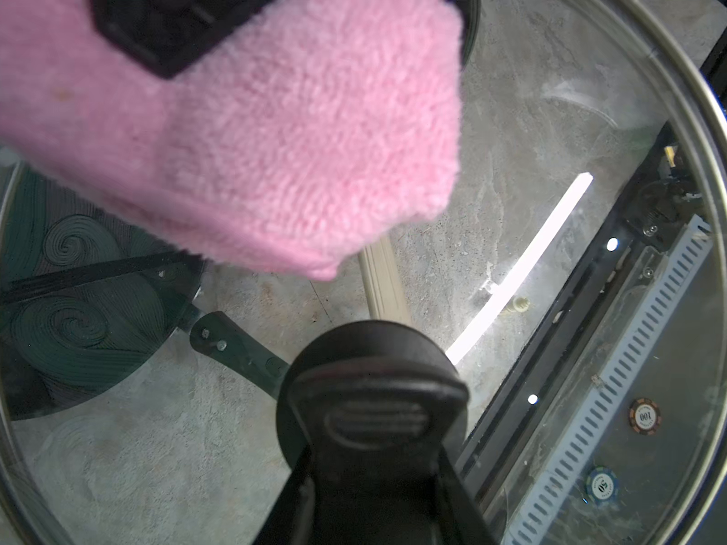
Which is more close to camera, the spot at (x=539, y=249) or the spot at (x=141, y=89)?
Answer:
the spot at (x=141, y=89)
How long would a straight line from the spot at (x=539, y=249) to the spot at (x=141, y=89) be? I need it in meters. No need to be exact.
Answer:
0.40 metres
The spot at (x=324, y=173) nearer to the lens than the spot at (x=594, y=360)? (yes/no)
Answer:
yes
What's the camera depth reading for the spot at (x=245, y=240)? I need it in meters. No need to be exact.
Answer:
0.07 metres
